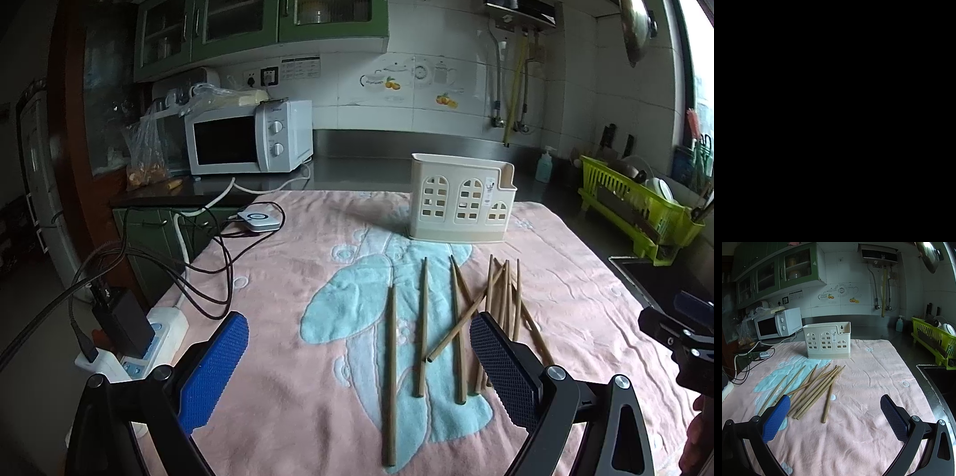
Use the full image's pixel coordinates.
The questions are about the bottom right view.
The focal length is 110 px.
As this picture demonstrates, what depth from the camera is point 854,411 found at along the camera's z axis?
23.9 centimetres

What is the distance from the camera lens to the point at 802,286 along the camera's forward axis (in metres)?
0.901

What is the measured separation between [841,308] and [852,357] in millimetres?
829

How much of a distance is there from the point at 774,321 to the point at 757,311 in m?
0.267

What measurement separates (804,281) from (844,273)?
0.468 meters

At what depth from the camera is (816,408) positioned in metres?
0.253

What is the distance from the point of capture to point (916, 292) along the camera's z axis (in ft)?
2.462

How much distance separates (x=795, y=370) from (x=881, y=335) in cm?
70.6

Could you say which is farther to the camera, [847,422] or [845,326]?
[845,326]

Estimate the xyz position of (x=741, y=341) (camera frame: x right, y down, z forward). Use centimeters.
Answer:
(-113.8, -22.8, 90.5)

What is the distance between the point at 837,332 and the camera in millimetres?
422

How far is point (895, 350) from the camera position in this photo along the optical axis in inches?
20.71

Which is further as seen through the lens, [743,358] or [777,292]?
[743,358]

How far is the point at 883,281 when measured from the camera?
846mm

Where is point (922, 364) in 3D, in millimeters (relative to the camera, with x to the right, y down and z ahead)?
(404, 21, 424)

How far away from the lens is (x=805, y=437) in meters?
0.180

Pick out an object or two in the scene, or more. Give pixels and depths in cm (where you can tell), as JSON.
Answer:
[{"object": "dark sink", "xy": [952, 386]}, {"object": "pink towel", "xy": [870, 386], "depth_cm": 31.2}, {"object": "cream utensil holder", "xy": [828, 340], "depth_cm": 43.9}, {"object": "soap bottle", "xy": [899, 325], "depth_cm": 92.3}, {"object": "green dish rack", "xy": [943, 342]}]
